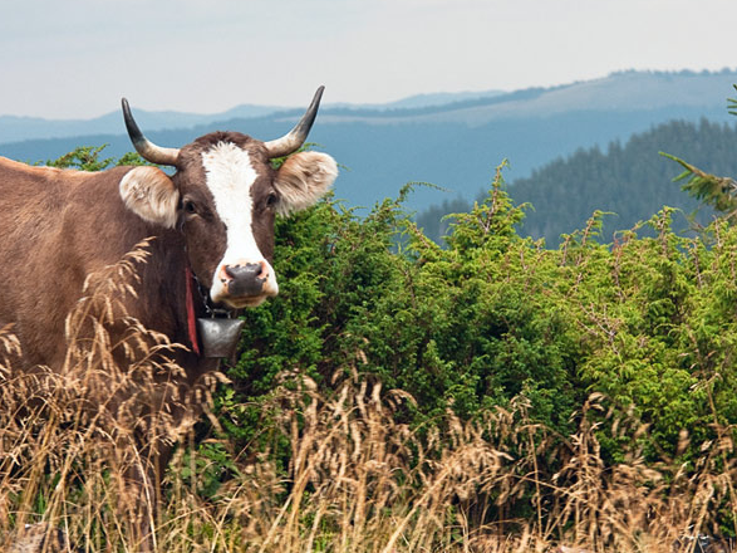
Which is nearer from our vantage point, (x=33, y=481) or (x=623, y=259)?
(x=33, y=481)

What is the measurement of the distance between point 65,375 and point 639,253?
9469 millimetres

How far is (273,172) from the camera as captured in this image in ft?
37.7

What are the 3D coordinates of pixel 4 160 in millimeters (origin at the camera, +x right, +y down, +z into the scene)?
(-2257, -720, 13691)

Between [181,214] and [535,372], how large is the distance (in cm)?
346

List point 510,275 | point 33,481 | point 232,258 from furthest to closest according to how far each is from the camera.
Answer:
point 510,275 → point 232,258 → point 33,481

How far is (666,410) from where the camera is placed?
13.7 m

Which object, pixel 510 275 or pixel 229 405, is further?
pixel 510 275

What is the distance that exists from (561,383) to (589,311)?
123 centimetres

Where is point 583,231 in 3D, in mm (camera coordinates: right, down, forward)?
(2035, -422, 20977)

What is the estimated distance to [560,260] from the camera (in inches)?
789

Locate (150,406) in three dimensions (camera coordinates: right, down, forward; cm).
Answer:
(-104, 62, 1056)

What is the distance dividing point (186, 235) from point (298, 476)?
9.46ft

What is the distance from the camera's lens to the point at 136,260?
11.3 metres

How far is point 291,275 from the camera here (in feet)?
46.8

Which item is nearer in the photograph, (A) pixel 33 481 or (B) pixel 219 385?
(A) pixel 33 481

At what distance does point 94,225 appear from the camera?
1169cm

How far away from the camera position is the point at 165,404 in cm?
1071

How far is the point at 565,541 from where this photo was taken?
43.3 feet

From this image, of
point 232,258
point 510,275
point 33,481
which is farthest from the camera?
point 510,275

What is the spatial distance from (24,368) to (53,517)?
3.96 meters

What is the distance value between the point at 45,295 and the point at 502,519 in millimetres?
3213

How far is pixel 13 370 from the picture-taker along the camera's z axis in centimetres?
1199
